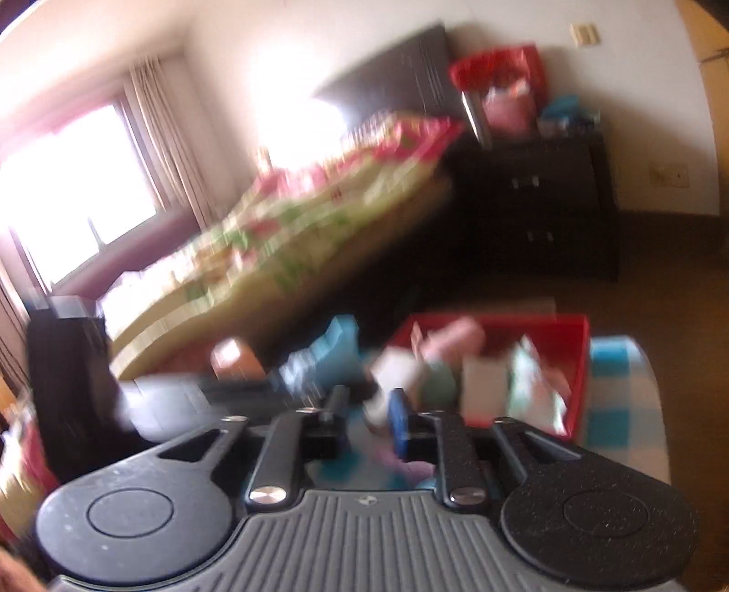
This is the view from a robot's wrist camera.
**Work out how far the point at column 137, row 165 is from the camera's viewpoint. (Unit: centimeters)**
224.6 cm

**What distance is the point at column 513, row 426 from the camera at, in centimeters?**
8.4 cm

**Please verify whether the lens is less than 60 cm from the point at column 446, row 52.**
no

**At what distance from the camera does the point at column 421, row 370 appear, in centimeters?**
39.7 cm

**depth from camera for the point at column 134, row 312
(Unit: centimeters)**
64.9 cm

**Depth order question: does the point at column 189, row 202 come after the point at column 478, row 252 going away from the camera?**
yes

